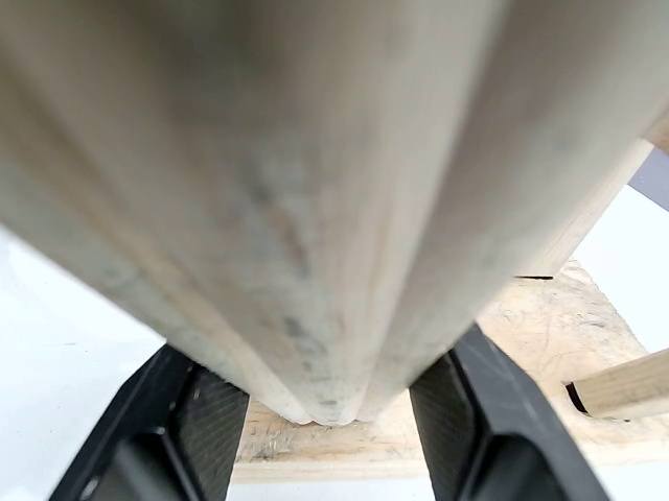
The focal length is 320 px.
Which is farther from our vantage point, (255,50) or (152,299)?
(152,299)

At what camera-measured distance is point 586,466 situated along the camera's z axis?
4.9cm

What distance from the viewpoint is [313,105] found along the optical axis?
0.096 feet

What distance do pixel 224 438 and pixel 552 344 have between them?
0.18 metres

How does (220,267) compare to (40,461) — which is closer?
(220,267)

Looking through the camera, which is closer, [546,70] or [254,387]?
[546,70]

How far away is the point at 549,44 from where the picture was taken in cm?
2.7

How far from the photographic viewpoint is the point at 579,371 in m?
0.17

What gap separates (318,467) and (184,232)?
0.313 ft

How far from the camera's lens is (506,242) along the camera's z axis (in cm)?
4.1

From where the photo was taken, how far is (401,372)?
0.226ft

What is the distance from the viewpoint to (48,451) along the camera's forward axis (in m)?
0.13

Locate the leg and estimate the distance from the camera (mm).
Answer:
[314, 188], 34 mm

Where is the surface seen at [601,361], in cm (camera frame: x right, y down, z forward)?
(14.6, 4.9, 17.1)

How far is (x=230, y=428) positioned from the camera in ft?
0.24

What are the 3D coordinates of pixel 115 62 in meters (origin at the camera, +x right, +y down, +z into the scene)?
(-0.019, -0.019, 0.028)

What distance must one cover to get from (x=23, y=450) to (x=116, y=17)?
7.03 inches
